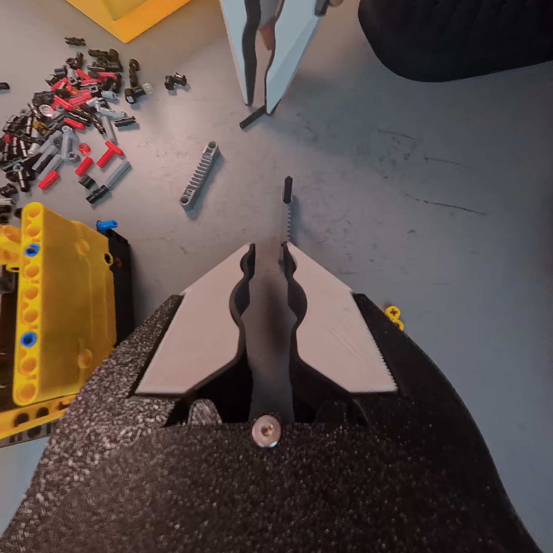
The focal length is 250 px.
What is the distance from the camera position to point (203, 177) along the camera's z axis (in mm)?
177

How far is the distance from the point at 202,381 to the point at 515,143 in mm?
270

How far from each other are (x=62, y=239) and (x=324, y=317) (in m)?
0.108

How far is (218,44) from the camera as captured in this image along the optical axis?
0.218 meters

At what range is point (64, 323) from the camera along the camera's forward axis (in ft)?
0.306

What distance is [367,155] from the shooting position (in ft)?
0.618

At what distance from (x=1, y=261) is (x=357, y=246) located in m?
0.192

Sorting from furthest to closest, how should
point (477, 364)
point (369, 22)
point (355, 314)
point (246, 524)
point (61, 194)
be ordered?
1. point (369, 22)
2. point (61, 194)
3. point (477, 364)
4. point (355, 314)
5. point (246, 524)

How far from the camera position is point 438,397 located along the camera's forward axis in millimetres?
63

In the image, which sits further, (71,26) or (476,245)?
(71,26)

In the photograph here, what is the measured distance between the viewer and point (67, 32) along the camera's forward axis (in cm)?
22.2

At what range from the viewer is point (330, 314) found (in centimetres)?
8.8

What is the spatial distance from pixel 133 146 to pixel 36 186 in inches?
2.92

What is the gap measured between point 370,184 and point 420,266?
68 millimetres

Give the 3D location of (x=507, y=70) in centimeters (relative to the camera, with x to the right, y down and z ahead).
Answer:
(19.5, -17.5, 21.0)

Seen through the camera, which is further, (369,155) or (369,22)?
(369,22)

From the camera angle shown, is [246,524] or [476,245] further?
[476,245]

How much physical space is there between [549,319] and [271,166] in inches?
8.04

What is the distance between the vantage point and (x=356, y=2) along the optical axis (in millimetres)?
233

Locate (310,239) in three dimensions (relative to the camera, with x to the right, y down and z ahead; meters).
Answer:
(0.023, -0.026, 0.171)

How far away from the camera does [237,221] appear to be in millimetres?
174

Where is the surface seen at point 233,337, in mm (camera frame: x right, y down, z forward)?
(-13, 19, 78)

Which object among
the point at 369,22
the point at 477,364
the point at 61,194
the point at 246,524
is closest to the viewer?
the point at 246,524
